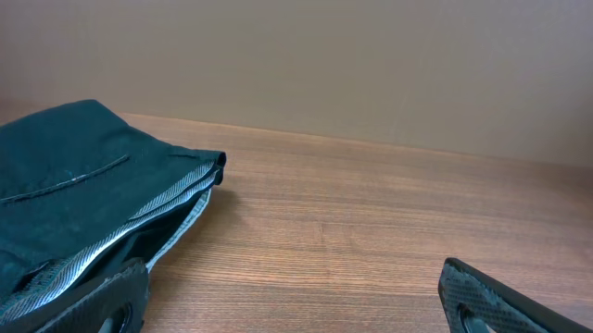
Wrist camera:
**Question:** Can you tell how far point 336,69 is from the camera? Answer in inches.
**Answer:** 22.2

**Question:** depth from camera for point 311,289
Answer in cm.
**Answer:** 29.7

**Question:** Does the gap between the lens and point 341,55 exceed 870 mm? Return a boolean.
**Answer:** false

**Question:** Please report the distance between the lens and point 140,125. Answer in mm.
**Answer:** 543

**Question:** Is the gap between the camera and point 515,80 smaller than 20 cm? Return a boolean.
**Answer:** false

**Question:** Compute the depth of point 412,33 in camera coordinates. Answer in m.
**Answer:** 0.537

